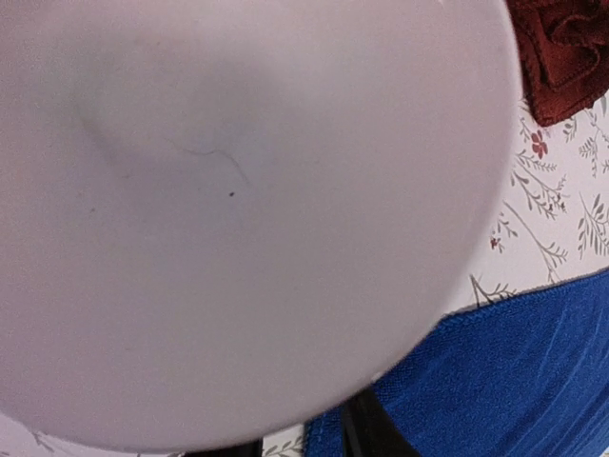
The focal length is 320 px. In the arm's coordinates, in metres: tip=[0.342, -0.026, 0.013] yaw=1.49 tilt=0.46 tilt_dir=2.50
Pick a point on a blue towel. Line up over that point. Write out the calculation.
Blue towel: at (508, 378)
Spot straight below the gripper: (295, 373)
Gap right in the image ≈ 0.114 m
Gap up in the image ≈ -0.032 m
Image right, in the arm's axes = (cos(yaw), sin(yaw)) = (cos(1.49), sin(1.49)) = (0.081, 0.997)
Image up, in the arm's axes = (-sin(yaw), cos(yaw)) = (-0.997, 0.081)
Move = gap right × image right + gap up × image up = 0.114 × (0.081, 0.997) + (-0.032) × (-0.997, 0.081) = (0.041, 0.111) m
Goal = tip + move = (0.342, -0.026) + (0.041, 0.111) = (0.383, 0.085) m
Length of the move = √(0.041² + 0.111²) = 0.118 m
Lined up already (within 0.02 m)? 0.118 ≥ 0.02, so no
